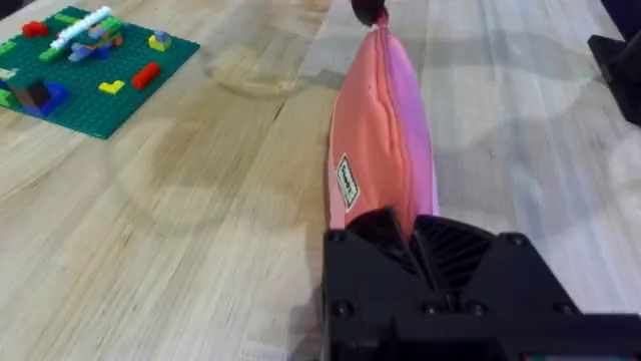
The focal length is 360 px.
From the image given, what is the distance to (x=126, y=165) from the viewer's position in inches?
11.48

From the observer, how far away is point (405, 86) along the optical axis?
0.206m

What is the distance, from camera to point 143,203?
0.273 metres

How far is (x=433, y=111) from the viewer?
15.21 inches

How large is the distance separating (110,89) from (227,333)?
0.822 feet

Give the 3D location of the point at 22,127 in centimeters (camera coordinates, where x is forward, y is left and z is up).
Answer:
(30.2, 24.4, 4.7)

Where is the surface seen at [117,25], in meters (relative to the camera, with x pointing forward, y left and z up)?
(0.367, 0.201, 0.160)

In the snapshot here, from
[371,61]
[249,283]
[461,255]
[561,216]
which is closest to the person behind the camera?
[461,255]

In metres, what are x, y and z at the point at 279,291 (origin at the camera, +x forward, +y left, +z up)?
(0.244, 0.025, -0.071)

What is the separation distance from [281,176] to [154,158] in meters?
0.105

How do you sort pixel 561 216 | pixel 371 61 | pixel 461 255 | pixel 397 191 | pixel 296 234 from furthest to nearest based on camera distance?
pixel 561 216 → pixel 296 234 → pixel 371 61 → pixel 397 191 → pixel 461 255

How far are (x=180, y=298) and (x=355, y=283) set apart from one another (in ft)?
0.476

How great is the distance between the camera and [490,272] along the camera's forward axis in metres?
0.138

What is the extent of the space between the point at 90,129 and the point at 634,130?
56.3 cm

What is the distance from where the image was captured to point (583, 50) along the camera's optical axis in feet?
1.730

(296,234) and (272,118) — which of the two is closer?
(296,234)

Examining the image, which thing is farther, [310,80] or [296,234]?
[310,80]

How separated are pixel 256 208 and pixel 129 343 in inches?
4.71

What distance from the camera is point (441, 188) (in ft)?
1.051

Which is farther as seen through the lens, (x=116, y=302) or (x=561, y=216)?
(x=561, y=216)

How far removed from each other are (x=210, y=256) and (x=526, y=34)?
0.542 metres

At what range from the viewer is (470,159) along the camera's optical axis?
0.348m

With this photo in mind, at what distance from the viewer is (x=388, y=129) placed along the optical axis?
0.641 ft
